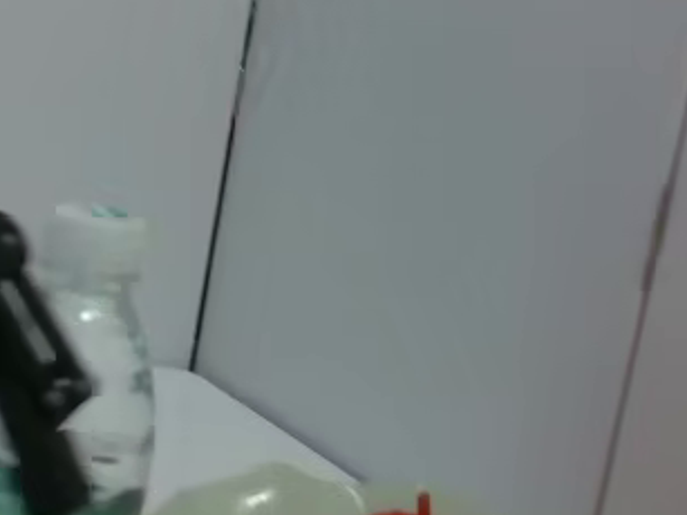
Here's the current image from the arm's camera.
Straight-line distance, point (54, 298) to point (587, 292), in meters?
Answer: 0.306 meters
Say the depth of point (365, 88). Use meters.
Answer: 0.813 meters
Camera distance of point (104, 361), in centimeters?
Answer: 42.5 centimeters
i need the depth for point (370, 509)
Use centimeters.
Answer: 59.7 centimeters
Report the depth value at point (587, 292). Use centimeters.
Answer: 65.0 centimeters
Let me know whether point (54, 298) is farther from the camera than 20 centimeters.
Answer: yep
